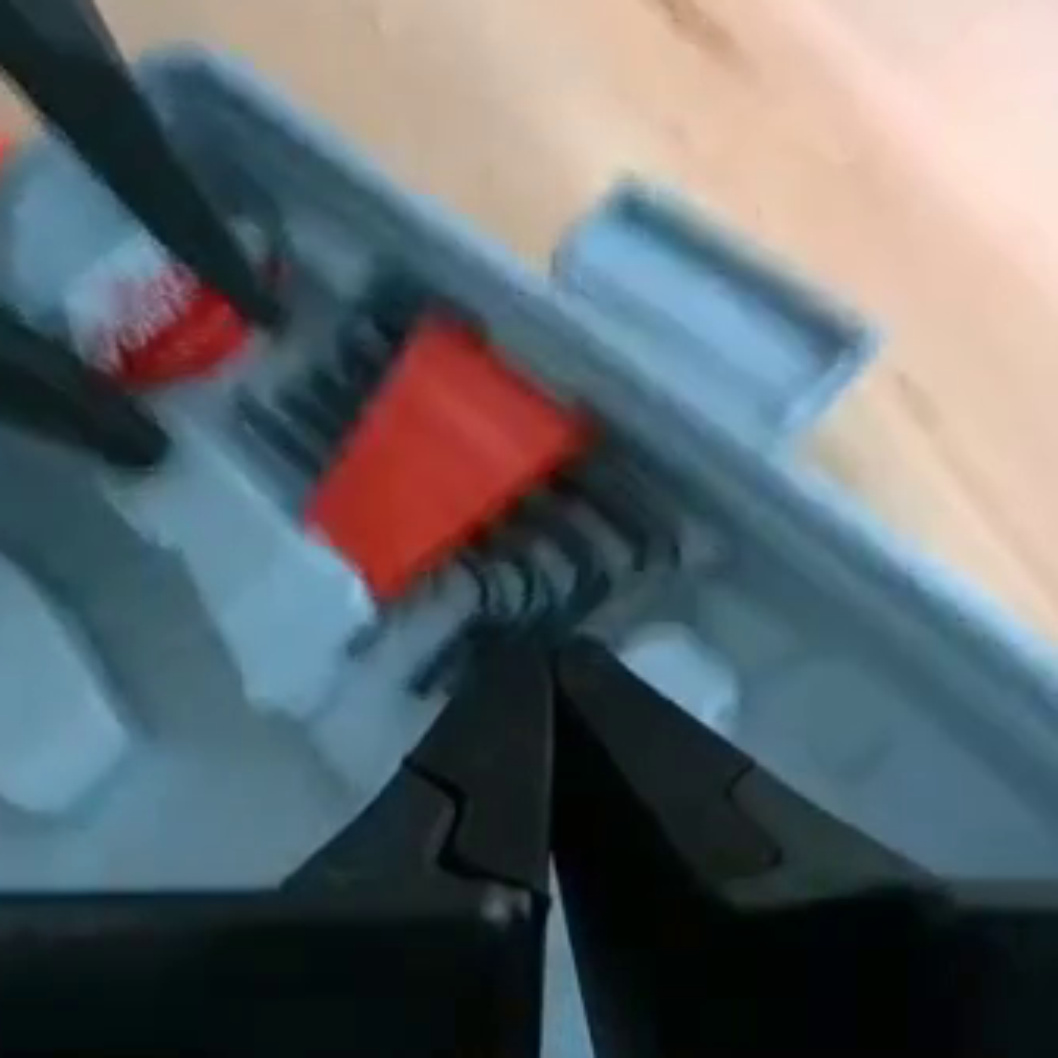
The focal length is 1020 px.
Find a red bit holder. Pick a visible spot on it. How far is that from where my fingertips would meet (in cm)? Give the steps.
Where the fingertips would meet: at (555, 686), depth ≈ 10.9 cm
Red bit holder: at (466, 434), depth ≈ 14.0 cm
Ahead = object depth - fingertip depth = 14.0 - 10.9 = 3.1 cm
Right of the fingertips ≈ -0.9 cm
Down from the fingertips ≈ -2.9 cm
Distance = sqrt(ahead^2 + right^2 + down^2) = sqrt(3.1^2 + (-0.9)^2 + (-2.9)^2) = 4.3 cm
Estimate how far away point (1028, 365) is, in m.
0.151
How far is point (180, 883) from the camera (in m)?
0.141
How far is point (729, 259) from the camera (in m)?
0.135
